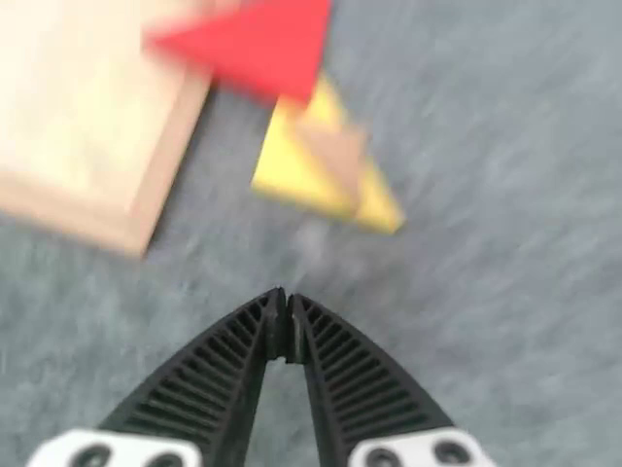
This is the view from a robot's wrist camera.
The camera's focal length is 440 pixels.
Who's closer to the camera, the yellow triangle seen at (312,174) or the spot at (213,383)?

the spot at (213,383)

Next: the spot at (244,64) or the spot at (599,197), which is closer to the camera?

the spot at (244,64)

What's the depth to the spot at (240,161)?

18.4 cm

How far from the spot at (271,124) is the yellow triangle seen at (312,174)?

2.7 cm

What is the distance between the spot at (213,383) and the spot at (240,161), measured point to point?

11.2 cm

